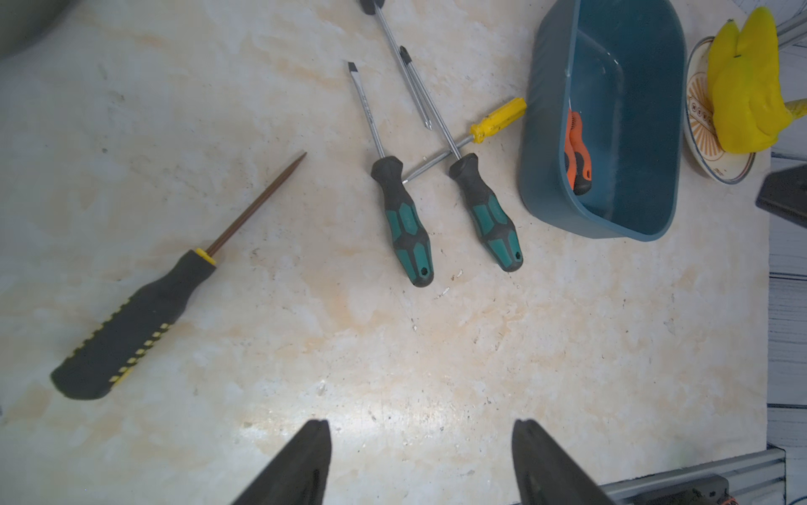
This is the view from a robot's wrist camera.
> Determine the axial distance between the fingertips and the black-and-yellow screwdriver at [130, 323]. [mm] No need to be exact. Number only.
67
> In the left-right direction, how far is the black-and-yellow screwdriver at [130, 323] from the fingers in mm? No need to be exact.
160 to the left
